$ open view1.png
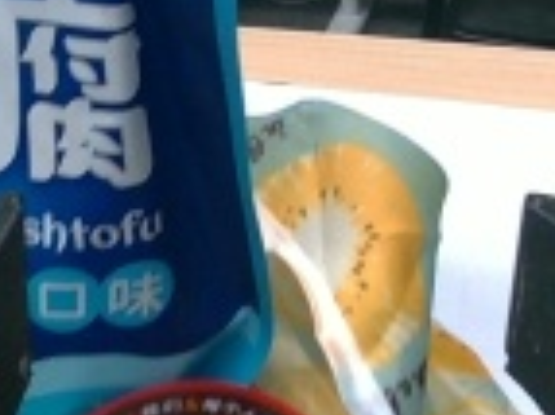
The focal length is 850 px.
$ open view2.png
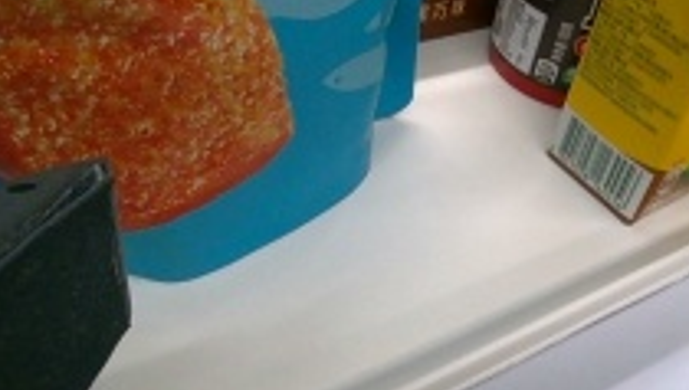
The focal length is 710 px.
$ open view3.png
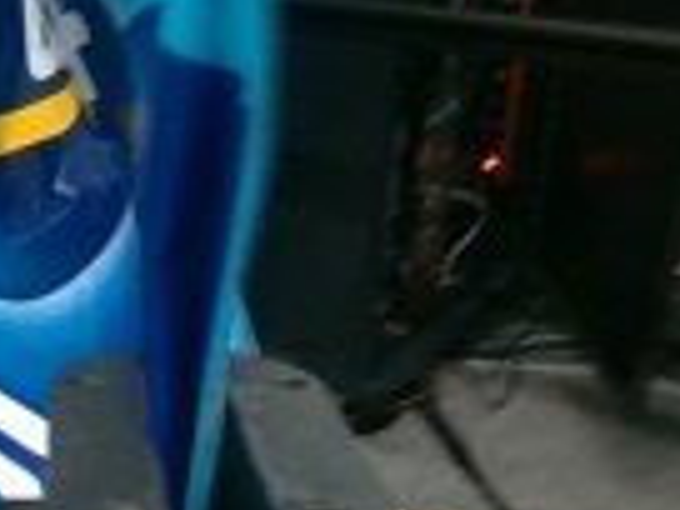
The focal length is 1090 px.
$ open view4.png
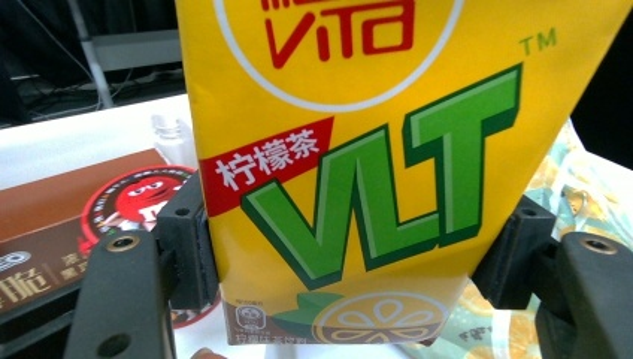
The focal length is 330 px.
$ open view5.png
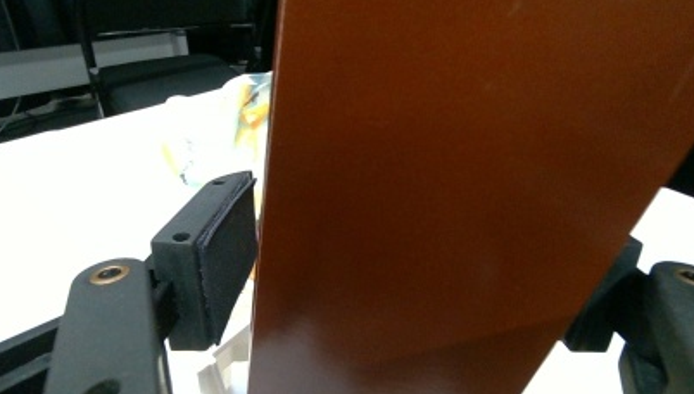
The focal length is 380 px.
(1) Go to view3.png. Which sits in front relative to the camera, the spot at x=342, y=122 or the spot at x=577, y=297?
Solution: The spot at x=342, y=122
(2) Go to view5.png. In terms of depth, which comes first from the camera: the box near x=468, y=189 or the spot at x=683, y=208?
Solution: The box near x=468, y=189
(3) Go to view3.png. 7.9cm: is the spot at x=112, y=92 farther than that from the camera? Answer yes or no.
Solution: Yes
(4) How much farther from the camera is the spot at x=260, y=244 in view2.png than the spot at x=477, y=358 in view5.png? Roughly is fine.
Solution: 13cm
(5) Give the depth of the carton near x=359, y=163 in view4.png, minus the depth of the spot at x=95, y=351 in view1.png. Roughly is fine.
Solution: -11cm
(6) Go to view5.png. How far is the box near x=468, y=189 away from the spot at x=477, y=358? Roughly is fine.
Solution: 4cm
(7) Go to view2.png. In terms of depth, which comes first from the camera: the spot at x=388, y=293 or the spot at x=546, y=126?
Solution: The spot at x=388, y=293
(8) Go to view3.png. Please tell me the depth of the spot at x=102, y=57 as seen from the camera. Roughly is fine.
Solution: 11cm
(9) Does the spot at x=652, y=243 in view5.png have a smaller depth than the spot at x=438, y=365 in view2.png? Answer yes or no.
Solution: No
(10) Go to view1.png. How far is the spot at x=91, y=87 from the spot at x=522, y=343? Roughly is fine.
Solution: 8cm
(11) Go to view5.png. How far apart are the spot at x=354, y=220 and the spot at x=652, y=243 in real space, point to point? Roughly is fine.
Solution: 36cm
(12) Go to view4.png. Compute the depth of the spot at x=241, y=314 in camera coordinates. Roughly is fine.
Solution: 9cm
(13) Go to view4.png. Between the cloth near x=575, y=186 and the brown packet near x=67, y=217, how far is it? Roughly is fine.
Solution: 38cm
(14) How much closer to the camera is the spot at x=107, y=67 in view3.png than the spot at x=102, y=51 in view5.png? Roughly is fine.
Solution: 132cm
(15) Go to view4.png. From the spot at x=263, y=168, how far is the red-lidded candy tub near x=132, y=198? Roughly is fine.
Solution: 13cm
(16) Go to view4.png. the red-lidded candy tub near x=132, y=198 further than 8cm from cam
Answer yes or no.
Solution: Yes
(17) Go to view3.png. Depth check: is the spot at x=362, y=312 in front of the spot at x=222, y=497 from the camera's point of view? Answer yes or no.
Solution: No
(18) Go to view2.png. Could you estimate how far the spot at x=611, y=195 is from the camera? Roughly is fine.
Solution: 22cm
